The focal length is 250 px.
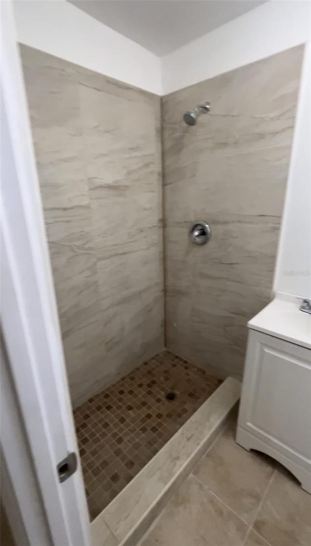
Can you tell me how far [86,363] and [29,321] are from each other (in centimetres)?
135

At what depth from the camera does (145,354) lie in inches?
77.5

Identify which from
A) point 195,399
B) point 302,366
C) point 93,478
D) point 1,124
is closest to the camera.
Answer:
point 1,124

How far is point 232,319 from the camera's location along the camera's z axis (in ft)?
5.28

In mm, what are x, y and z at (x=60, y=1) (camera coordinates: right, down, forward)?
(-405, -1154, 1062)

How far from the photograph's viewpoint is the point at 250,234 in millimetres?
1383

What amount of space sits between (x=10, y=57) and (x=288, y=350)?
46.7 inches

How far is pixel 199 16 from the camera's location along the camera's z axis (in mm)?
1172

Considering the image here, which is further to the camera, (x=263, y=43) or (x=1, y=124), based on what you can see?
(x=263, y=43)

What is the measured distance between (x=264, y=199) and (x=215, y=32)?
0.87 m

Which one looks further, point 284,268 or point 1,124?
point 284,268

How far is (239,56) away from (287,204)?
0.75 m

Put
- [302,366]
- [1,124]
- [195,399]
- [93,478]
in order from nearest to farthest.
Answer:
1. [1,124]
2. [302,366]
3. [93,478]
4. [195,399]

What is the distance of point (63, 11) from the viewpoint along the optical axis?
1.08m

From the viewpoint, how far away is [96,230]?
1419 mm

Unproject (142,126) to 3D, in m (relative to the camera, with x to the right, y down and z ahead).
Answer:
(-0.08, -0.87, 1.49)

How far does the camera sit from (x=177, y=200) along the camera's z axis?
1.64 m

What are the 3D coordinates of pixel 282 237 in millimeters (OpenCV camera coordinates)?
(653, -182, 1289)

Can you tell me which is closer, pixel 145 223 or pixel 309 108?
pixel 309 108

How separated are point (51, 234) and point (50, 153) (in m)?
0.37

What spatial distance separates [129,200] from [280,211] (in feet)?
2.77

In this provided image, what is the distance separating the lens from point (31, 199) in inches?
13.3

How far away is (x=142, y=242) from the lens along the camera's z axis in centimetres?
169
